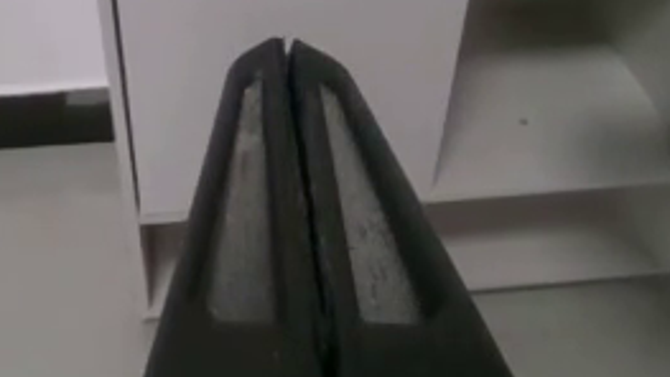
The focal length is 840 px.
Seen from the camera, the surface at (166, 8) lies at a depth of 486 millimeters.
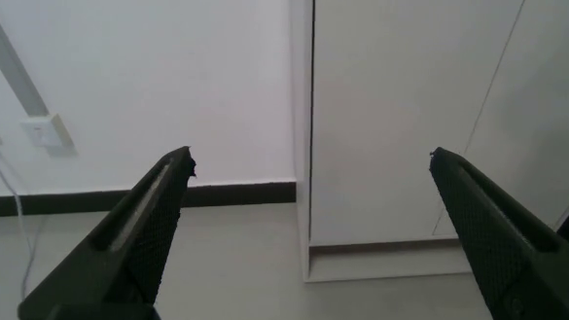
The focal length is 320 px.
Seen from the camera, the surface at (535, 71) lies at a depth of 382 millimeters.
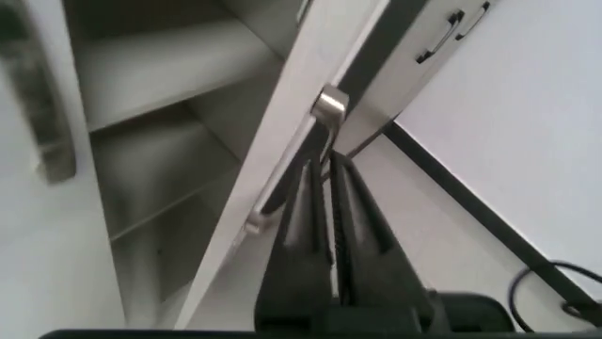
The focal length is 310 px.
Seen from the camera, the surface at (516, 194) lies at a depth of 1052 millimeters.
